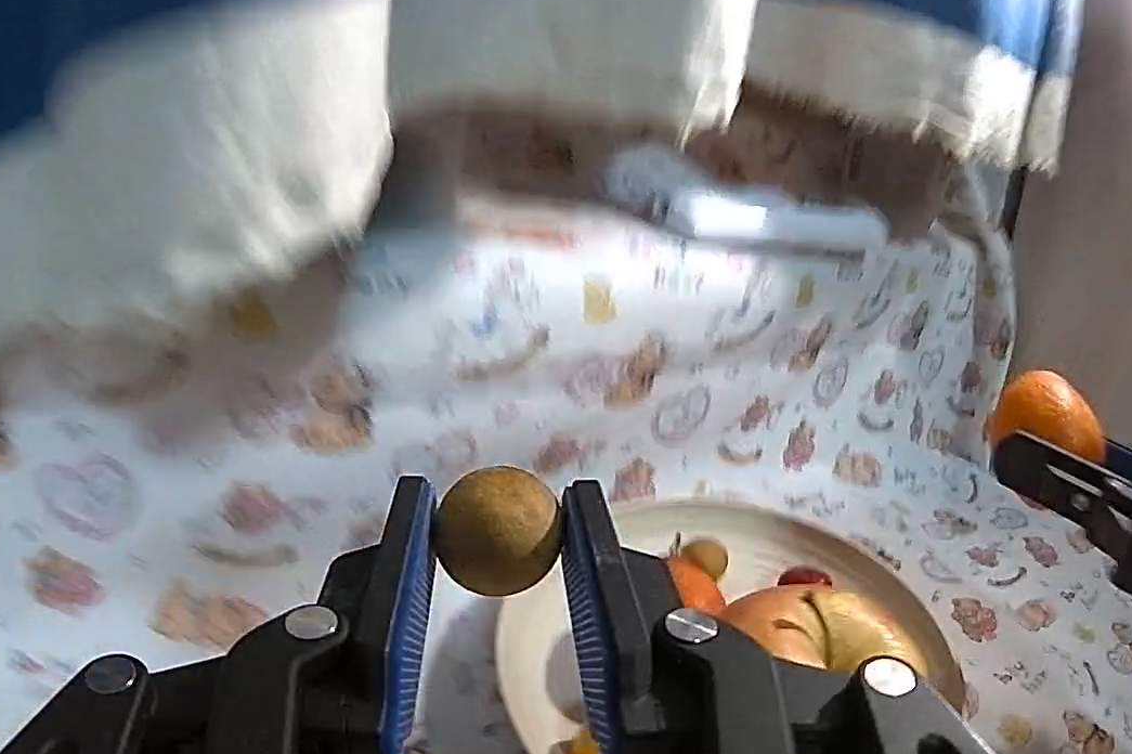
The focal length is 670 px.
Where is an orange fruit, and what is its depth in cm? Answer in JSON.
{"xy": [1038, 402], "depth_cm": 16.5}
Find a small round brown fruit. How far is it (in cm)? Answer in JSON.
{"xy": [496, 529], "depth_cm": 10.6}
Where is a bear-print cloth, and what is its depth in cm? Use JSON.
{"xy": [208, 519], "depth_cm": 21.9}
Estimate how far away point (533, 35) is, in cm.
18.3
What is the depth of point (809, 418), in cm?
37.5
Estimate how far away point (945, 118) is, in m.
0.249
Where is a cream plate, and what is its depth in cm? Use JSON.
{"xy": [533, 641], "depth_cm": 23.2}
